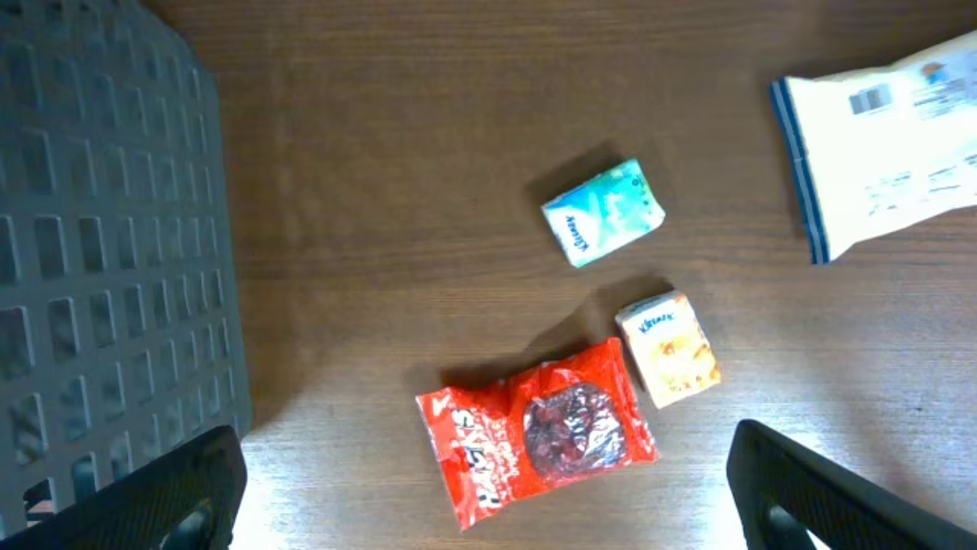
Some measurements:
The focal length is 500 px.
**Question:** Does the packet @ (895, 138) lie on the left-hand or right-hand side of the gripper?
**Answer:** Right

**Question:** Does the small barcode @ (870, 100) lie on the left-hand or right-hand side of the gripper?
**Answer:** Right

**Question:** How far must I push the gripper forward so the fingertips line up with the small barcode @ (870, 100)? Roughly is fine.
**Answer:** 29cm

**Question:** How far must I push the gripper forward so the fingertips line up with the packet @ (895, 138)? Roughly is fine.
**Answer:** 28cm

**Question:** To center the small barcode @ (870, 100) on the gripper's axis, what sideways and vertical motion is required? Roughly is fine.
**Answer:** 27cm right / 3cm up

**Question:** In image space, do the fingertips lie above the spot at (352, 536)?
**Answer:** Yes

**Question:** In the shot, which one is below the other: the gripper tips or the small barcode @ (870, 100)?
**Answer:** The gripper tips

